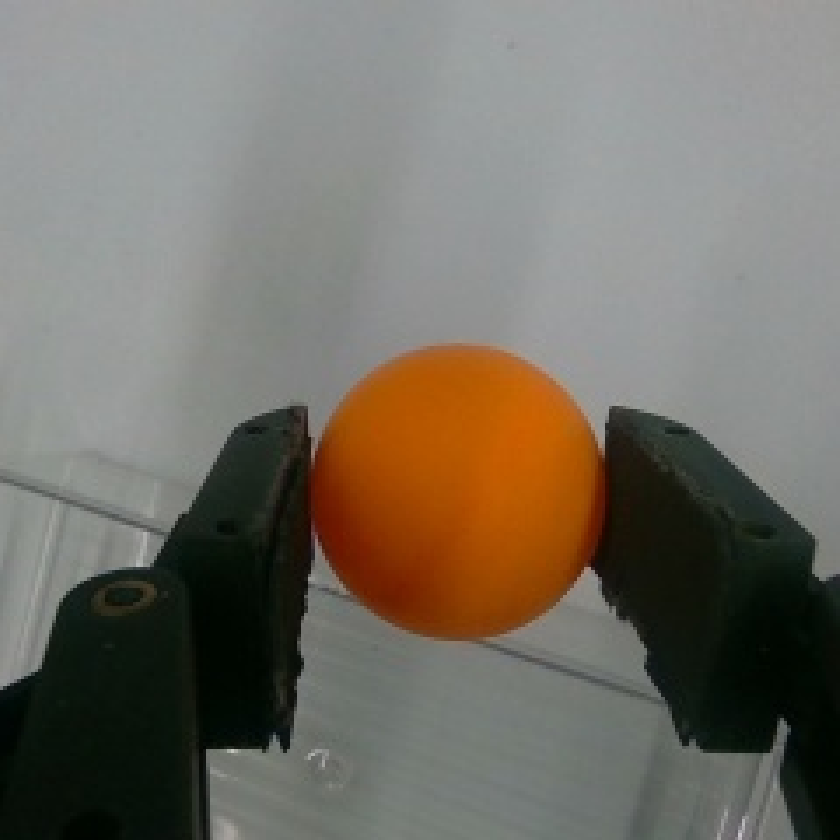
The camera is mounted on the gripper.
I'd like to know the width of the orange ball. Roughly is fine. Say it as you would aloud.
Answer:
Three centimetres.
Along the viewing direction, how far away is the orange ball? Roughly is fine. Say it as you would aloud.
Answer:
Eight centimetres.
